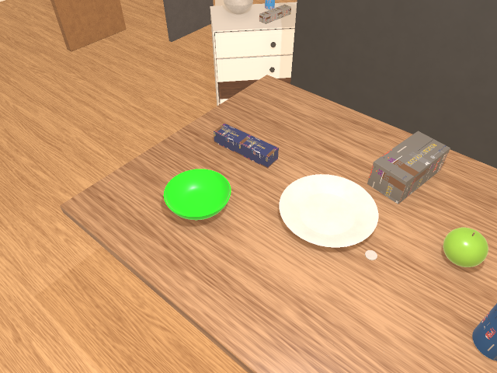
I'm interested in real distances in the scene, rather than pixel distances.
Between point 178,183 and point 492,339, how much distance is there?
0.701m

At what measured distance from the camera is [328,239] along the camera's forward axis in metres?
0.867

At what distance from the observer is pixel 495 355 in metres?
0.679

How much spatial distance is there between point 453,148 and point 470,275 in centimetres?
58.7

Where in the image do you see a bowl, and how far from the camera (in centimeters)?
(197,193), 97.6 centimeters

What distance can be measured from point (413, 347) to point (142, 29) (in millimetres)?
3603

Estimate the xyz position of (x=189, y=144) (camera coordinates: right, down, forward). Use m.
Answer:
(-0.164, -0.116, 1.118)

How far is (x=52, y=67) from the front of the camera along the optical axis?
3.133 metres

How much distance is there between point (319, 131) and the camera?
1.159 m

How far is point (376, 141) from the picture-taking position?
112.5 cm

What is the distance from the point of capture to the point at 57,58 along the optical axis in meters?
3.242

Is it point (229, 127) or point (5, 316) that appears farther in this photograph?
point (5, 316)

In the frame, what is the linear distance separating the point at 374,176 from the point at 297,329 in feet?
1.410

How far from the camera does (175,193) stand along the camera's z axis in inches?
37.66

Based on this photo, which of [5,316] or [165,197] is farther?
[5,316]

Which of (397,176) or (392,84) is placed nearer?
(397,176)

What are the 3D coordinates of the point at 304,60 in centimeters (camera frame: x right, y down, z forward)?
(20.6, -46.2, 146.5)

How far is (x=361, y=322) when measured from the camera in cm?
74.3
